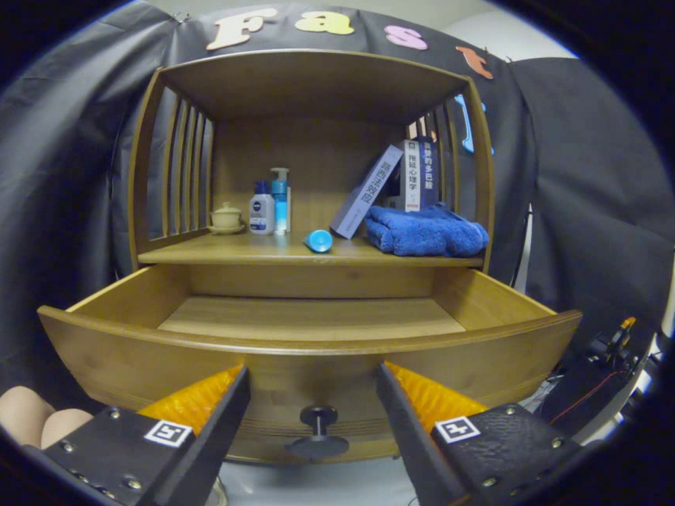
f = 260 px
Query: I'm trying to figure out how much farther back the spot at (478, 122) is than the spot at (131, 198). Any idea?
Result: approximately 4.6 centimeters
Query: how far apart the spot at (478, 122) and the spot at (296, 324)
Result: approximately 50.0 centimeters
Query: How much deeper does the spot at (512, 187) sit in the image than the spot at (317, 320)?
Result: approximately 43.0 centimeters
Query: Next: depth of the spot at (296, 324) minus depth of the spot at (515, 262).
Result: approximately -56.4 centimeters
